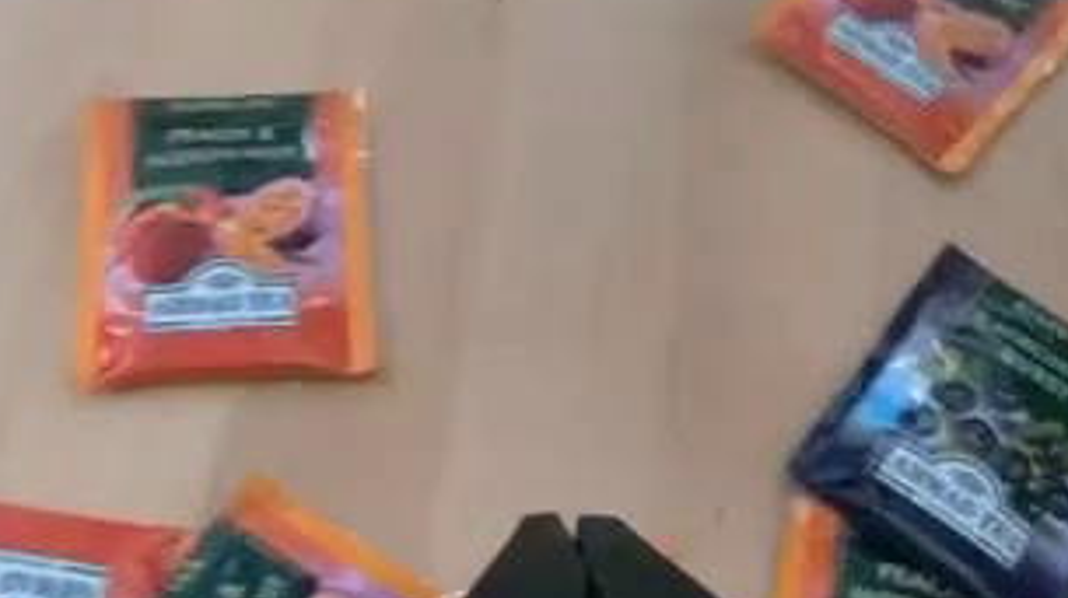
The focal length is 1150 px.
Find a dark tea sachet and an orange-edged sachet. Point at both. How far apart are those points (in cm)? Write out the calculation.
Dark tea sachet: at (985, 445), depth ≈ 24.4 cm
Orange-edged sachet: at (225, 187), depth ≈ 26.5 cm
Difference across the image ≈ 17.7 cm
Depth difference = 26.5 − 24.4 = 2.1 cm
Total distance = √(difference across the image² + depth difference²) = √(17.7² + 2.1²) = 17.8 cm
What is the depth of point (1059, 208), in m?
0.28
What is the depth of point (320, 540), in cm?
23.0
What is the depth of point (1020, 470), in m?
0.24
